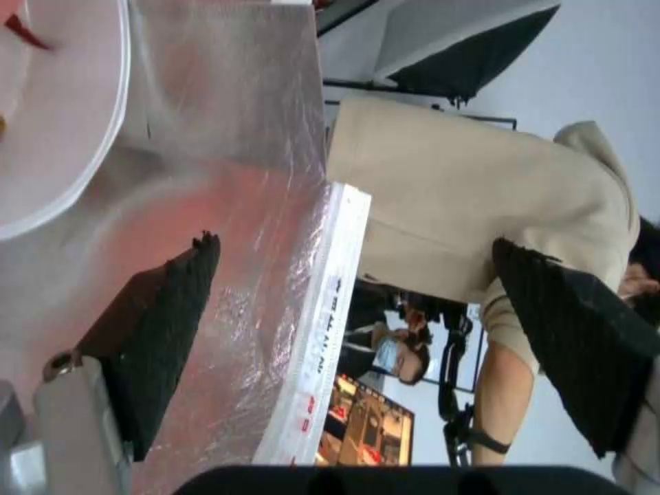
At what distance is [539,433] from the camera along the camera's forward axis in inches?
96.92

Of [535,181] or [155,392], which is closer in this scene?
[155,392]

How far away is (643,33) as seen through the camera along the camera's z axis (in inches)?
81.51

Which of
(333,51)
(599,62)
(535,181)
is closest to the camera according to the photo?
(535,181)

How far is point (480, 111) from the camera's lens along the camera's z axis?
2.361 m

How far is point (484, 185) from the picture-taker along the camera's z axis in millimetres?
710

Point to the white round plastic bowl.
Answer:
[62, 117]

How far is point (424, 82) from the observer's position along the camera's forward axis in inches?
60.99

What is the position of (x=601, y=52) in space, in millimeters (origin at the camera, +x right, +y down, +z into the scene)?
(1747, -936, 2126)

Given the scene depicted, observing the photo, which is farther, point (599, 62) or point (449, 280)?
point (599, 62)

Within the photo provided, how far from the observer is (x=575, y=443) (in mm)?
2403

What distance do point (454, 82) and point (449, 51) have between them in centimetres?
17.0

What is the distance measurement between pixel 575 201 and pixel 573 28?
2093 mm

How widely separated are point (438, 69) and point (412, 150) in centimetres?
88.0

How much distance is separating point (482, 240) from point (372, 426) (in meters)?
0.790

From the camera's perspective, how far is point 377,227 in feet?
2.505

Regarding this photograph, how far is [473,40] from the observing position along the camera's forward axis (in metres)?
1.287

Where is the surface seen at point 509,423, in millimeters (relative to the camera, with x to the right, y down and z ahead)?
(328, 239, 604)
